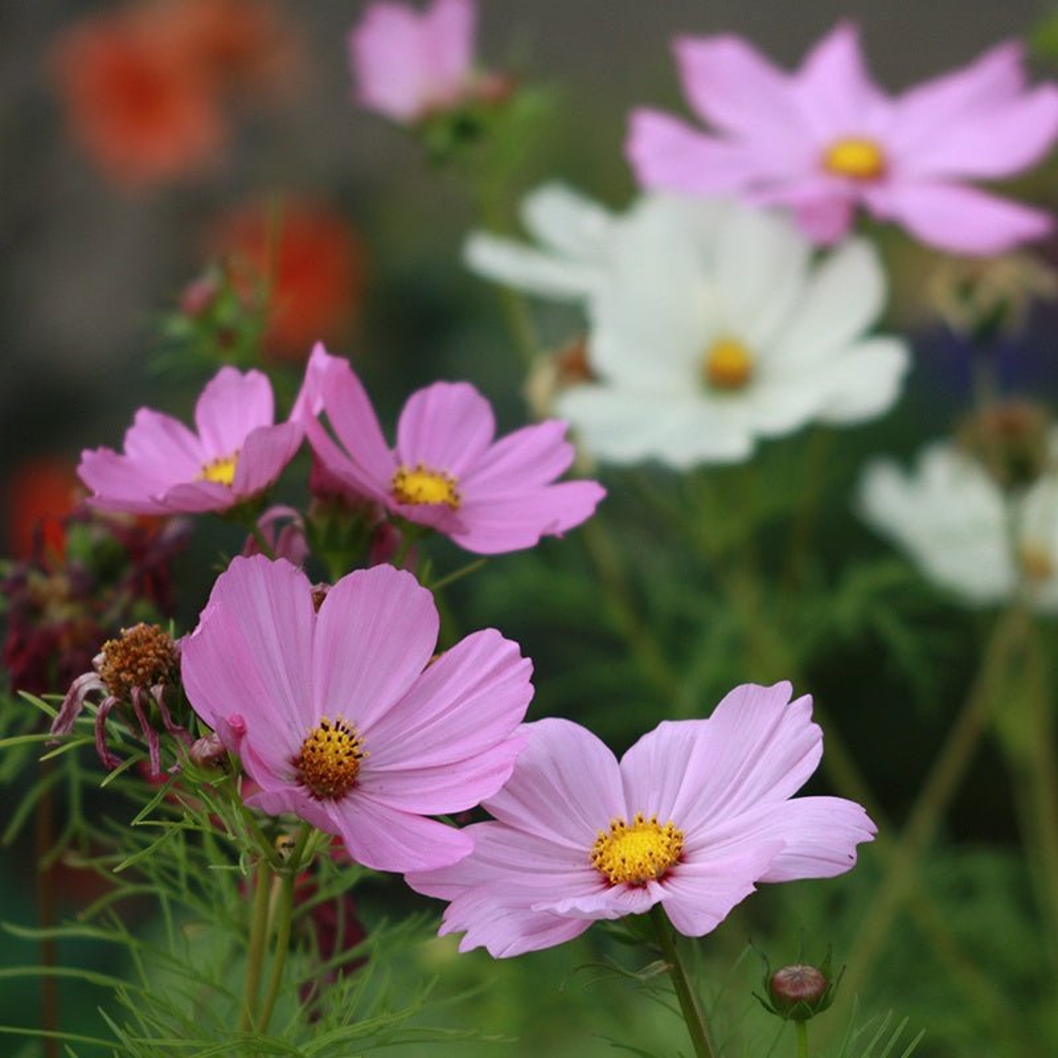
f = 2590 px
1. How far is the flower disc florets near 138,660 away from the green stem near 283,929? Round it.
2 inches.
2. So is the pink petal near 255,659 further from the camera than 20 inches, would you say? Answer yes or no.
No.
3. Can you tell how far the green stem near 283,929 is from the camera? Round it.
16 inches.
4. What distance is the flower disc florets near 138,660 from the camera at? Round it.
16 inches.
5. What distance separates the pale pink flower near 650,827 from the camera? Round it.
17 inches.
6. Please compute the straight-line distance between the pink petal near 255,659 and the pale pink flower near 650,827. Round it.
3 inches.
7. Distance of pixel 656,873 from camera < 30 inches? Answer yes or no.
Yes.
